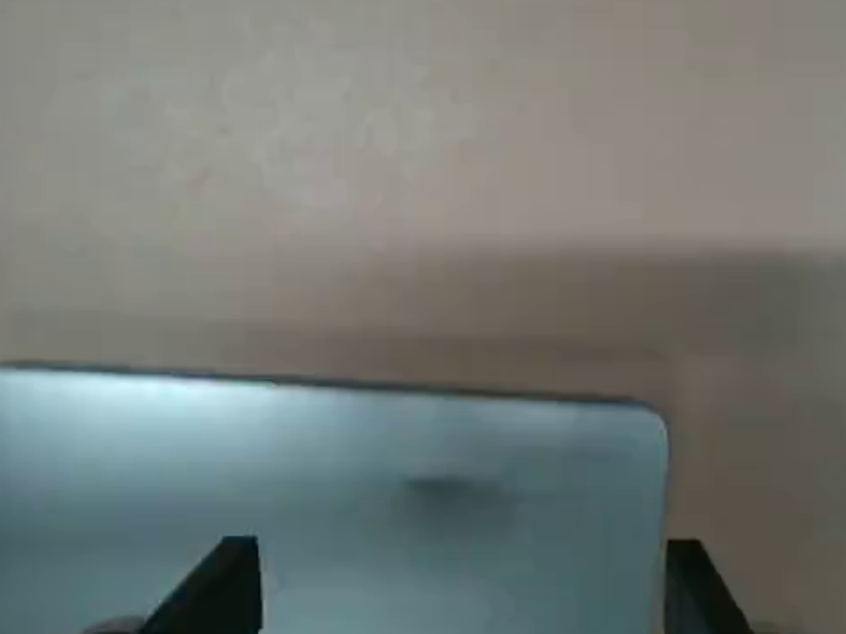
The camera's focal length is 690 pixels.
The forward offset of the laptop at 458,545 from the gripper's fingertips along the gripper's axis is 5.3 centimetres.
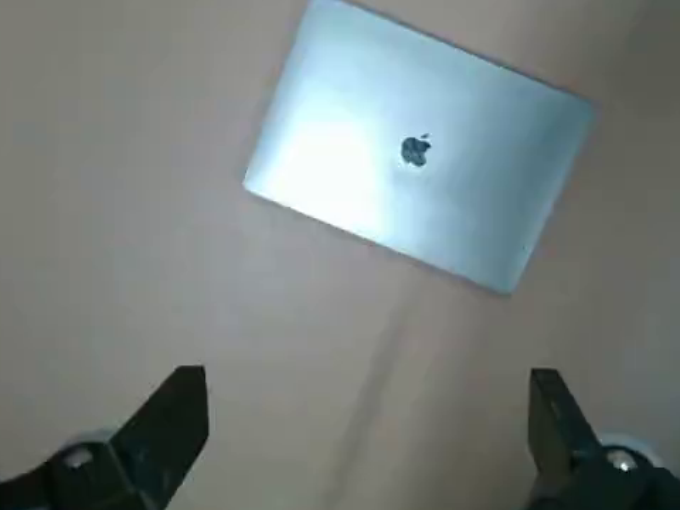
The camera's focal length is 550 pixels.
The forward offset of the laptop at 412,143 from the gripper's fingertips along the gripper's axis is 41.4 centimetres.
